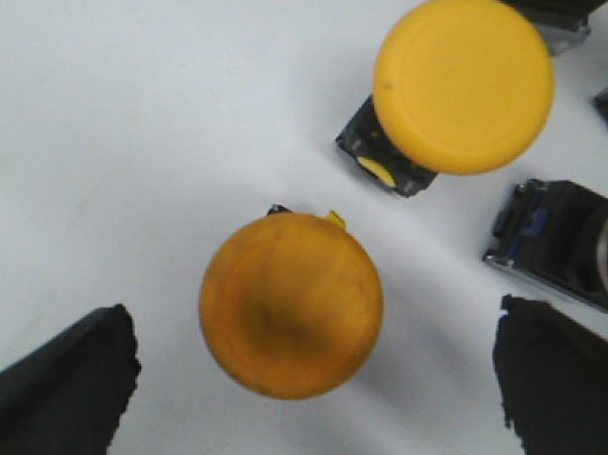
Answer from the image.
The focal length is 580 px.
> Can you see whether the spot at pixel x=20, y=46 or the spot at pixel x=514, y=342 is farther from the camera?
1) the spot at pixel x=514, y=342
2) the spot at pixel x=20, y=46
2) the spot at pixel x=20, y=46
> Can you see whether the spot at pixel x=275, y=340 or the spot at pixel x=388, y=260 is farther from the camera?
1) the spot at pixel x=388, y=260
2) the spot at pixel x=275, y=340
1) the spot at pixel x=388, y=260
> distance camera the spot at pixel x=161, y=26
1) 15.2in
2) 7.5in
2) 7.5in
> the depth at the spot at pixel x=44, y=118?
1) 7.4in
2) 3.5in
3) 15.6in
1) 7.4in
